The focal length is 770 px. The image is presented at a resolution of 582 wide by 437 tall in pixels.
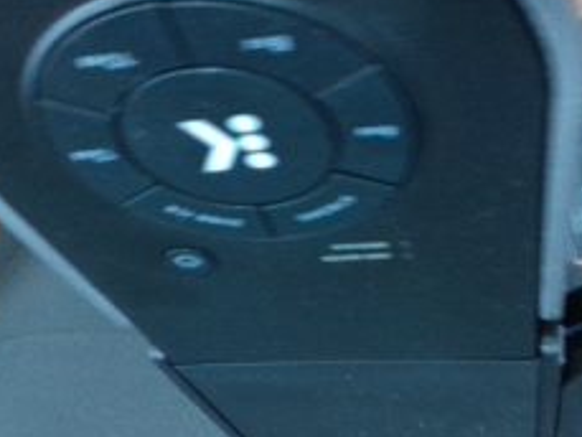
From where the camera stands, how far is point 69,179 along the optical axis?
153 mm

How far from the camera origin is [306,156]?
139 millimetres

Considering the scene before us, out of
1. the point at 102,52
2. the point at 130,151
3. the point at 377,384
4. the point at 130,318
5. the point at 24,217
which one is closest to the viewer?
the point at 102,52

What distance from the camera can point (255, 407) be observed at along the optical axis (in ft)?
0.881

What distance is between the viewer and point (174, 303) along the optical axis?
0.655 ft

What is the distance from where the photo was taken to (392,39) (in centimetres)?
11.3

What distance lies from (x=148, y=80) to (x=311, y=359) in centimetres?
12.1

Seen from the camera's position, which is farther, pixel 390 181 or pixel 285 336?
pixel 285 336

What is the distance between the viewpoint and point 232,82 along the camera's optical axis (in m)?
0.124

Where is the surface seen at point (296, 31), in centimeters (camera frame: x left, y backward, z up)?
(-0.1, -11.3, 2.7)

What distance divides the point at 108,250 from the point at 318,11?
89 mm

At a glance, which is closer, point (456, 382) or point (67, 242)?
point (67, 242)

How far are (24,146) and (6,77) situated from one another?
1.9 cm

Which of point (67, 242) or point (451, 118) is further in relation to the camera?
point (67, 242)

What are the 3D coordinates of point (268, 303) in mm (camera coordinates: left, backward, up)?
(6, -195, -21)

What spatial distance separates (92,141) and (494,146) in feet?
0.233

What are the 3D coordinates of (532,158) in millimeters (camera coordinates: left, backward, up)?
(-42, -135, 10)

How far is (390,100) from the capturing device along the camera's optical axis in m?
0.125

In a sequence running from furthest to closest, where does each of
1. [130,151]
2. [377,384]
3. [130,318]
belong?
[377,384], [130,318], [130,151]

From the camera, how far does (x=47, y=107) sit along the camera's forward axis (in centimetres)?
13.4

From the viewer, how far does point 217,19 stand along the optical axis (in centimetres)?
11.3

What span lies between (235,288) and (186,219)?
33mm

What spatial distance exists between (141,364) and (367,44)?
419 mm
